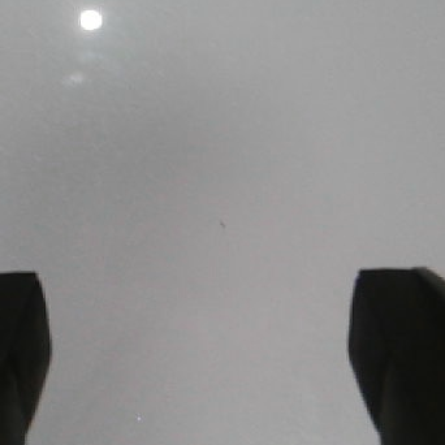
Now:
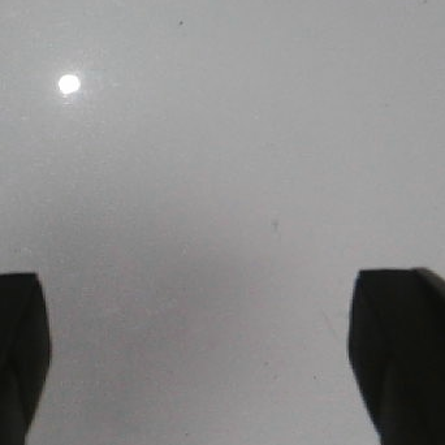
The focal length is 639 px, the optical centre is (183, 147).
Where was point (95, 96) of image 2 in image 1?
[132, 308]
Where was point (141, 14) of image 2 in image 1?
[186, 215]
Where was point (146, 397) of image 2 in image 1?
out of view
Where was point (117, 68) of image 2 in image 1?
[157, 277]
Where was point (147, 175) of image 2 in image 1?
[176, 407]
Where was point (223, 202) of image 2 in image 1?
out of view
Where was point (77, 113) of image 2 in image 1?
[112, 326]
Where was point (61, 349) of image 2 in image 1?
out of view
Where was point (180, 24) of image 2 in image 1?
[225, 231]
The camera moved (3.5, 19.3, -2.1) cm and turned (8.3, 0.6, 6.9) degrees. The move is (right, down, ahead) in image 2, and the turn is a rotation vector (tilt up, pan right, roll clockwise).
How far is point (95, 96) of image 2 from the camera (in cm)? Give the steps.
In image 1: (132, 308)
Lens distortion: small
Corrected for the turn = (132, 308) rotated by (-8.3, -0.6, -6.9) degrees = (149, 417)
Parallax in y = 417 − 96 = 321 px
Pixels from centre = 417 − 147 = 270 px
Depth = (focal length × move down − pixels from centre × move ahead) / parallax = (639 × 19.3 − 270 × (-2.1)) / 321 = (12332.7 − (-567)) / 321 = 12899.7 / 321 = 40.2 cm
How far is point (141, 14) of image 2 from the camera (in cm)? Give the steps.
In image 1: (186, 215)
Lens distortion: small
Corrected for the turn = (186, 215) rotated by (-8.3, -0.6, -6.9) degrees = (193, 310)
Parallax in y = 310 − 14 = 296 px
Pixels from centre = 310 − 147 = 163 px
Depth = (focal length × move down − pixels from centre × move ahead) / parallax = (639 × 19.3 − 163 × (-2.1)) / 296 = (12332.7 − (-342.3)) / 296 = 12675 / 296 = 42.8 cm
